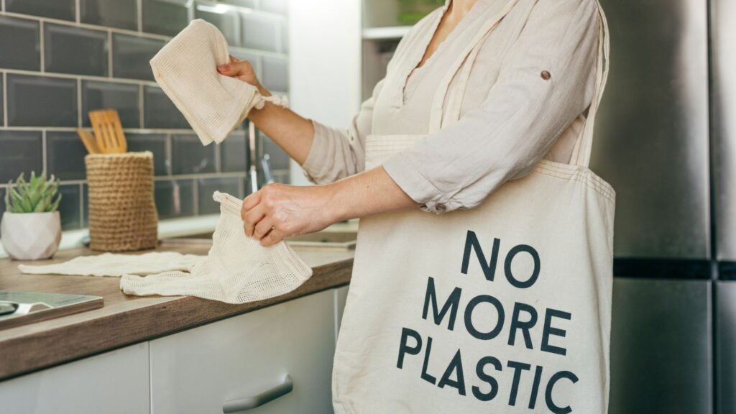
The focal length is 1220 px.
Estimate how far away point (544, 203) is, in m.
1.74
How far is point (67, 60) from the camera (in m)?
2.25
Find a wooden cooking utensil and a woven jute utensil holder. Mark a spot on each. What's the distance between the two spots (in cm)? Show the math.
Wooden cooking utensil: pixel (108, 131), depth ~ 229.1 cm
Woven jute utensil holder: pixel (121, 202), depth ~ 221.8 cm
Gap in the image plane ~ 13.8 cm
Depth gap = 229.1 - 221.8 = 7.3 cm
Total distance = sqrt(gap in the image plane**2 + depth gap**2) = sqrt(13.8**2 + 7.3**2) = 15.6 cm
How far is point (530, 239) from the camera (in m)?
1.73
